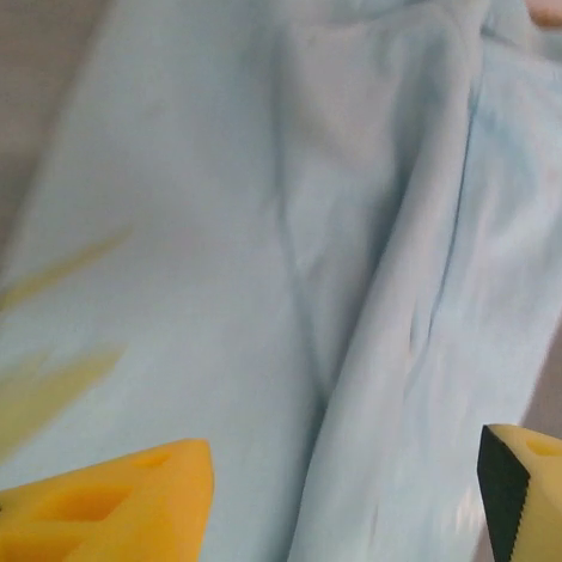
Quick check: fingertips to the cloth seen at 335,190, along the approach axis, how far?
9.2 centimetres.

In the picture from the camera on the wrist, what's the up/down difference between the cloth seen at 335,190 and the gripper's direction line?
2.7 centimetres up.

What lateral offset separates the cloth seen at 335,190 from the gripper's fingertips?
0.4 centimetres to the left.

